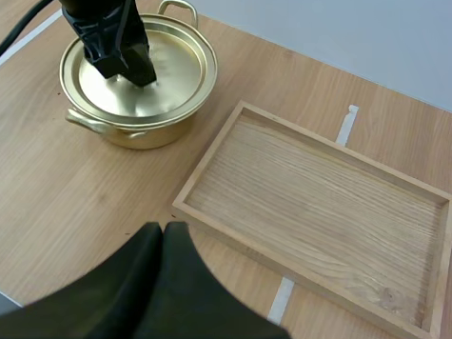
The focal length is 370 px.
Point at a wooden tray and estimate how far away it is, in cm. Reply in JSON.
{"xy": [355, 229], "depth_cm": 37.7}
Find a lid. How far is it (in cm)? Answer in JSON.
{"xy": [182, 55], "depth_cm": 41.8}
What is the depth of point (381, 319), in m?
0.318
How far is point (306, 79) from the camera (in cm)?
50.6
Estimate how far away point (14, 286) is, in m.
0.333
